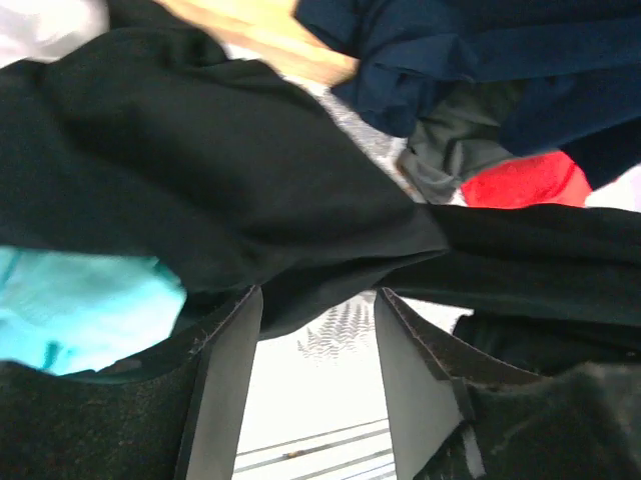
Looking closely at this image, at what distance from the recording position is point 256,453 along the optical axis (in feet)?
1.433

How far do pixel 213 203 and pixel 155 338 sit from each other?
0.321ft

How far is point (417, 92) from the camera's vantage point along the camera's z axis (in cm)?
48.4

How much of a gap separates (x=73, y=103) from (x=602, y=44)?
0.436m

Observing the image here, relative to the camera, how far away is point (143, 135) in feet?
0.642

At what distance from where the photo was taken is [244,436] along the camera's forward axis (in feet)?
1.411

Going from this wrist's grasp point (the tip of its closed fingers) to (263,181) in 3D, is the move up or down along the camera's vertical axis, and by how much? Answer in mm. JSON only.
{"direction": "up", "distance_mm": 49}

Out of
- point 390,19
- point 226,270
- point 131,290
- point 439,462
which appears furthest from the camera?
point 390,19

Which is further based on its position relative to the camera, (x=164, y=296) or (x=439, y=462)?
(x=164, y=296)

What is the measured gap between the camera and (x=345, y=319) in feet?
1.664

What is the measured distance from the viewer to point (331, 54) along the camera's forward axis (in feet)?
1.475

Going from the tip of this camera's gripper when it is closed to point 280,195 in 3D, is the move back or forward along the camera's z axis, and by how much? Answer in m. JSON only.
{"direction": "forward", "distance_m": 0.034}

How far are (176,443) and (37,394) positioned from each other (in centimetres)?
3.3

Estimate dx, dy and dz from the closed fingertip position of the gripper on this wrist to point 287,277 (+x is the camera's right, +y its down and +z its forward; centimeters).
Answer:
(-1.4, -0.2, 5.3)

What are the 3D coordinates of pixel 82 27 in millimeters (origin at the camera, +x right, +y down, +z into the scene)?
(-176, -160, 281)

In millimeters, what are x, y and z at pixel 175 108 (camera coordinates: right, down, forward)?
(-76, -71, 200)

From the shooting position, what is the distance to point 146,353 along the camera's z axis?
0.083 m

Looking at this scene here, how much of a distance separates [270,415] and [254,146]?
13.91 inches

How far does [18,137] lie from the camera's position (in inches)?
7.11

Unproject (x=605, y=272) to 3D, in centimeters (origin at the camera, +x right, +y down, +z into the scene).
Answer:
(17.3, 1.7, 23.6)

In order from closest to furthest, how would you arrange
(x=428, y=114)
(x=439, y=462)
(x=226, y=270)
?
(x=439, y=462), (x=226, y=270), (x=428, y=114)

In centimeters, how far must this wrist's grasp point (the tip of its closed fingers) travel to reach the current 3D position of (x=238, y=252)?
4.3

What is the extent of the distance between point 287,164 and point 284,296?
0.069 m

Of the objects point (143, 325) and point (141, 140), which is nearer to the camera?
point (141, 140)

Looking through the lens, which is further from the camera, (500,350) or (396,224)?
(500,350)

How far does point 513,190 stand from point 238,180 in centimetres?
53.8

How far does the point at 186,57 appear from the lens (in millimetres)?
229
